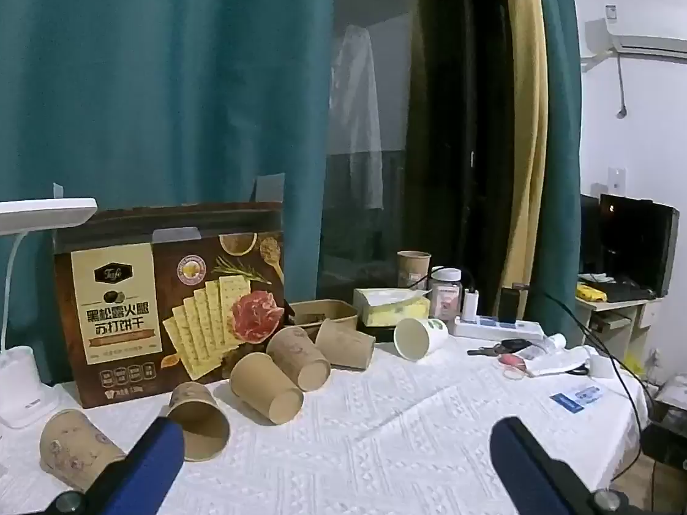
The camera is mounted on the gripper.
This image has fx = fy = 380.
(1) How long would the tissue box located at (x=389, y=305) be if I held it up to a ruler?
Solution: 0.145m.
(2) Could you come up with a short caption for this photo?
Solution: Paper cups lie tumbled across a cluttered table beside teal curtains.
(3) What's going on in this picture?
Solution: Several paper cups are scattered on a cloth-covered table by a curtained window, along with a large cracker box, a lamp and assorted small items, while two gripper fingers reach in from the bottom edge.
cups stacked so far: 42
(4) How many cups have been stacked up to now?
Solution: So far, 42 cups have been stacked.
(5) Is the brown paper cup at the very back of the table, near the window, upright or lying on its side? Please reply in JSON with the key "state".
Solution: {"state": "upright"}
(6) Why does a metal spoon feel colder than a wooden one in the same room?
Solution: Metal conducts heat away from your hand faster than wood does, so it feels colder even at the same temperature.
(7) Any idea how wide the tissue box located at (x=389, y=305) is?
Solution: 0.077m.
